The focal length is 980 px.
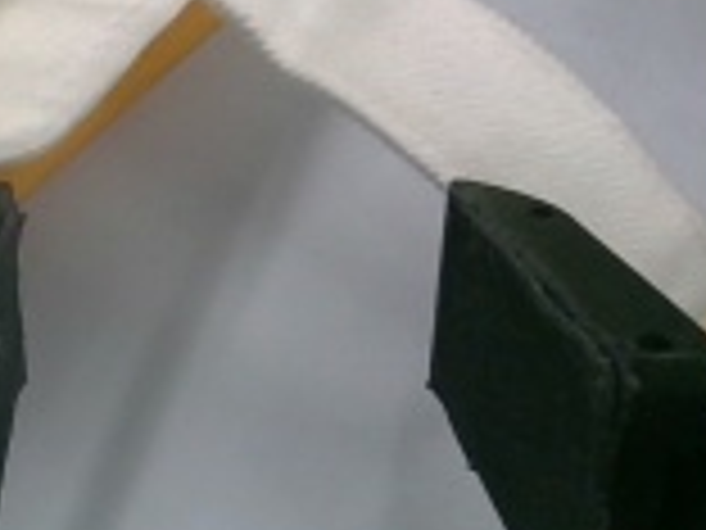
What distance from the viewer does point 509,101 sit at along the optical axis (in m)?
0.113

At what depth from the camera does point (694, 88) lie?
275 mm

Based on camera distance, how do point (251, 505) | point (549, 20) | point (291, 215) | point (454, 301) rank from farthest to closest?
point (549, 20), point (291, 215), point (251, 505), point (454, 301)

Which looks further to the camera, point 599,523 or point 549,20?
point 549,20

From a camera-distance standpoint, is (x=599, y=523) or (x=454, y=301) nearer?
(x=599, y=523)

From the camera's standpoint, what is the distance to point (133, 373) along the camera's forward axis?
0.180 meters

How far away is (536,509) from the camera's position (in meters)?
0.091

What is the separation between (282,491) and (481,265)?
0.095 metres

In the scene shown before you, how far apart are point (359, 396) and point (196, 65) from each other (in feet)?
0.276

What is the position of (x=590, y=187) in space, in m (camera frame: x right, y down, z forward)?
(0.025, -0.009, 0.116)

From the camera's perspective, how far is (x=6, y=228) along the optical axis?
92 mm

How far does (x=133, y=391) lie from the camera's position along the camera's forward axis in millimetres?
177

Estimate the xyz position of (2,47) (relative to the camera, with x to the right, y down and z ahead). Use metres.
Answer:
(-0.037, -0.023, 0.098)

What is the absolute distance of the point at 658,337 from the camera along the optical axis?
0.081 metres

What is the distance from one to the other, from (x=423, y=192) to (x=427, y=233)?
11mm

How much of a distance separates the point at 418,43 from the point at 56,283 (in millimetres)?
98

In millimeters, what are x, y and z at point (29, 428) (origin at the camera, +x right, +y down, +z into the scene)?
(-56, 29, 167)

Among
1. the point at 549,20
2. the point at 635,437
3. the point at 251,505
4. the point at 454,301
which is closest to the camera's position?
the point at 635,437

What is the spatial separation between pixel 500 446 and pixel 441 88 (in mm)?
39

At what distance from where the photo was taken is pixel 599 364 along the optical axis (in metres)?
0.079

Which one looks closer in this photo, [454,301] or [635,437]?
[635,437]

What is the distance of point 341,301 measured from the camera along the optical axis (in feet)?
0.671
